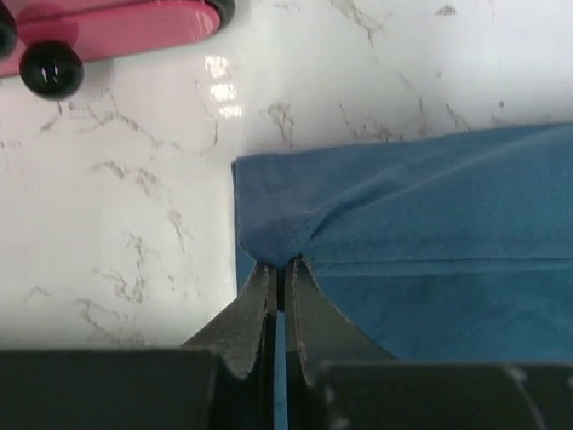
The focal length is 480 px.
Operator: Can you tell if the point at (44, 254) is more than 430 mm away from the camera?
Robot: No.
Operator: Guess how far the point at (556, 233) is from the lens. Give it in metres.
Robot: ~0.172 m.
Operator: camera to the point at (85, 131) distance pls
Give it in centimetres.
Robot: ~27.7 cm.
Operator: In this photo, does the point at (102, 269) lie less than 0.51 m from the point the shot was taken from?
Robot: Yes.
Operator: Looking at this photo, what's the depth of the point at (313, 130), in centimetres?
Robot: ~27.1 cm.
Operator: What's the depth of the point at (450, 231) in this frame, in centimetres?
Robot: ~16.7 cm.
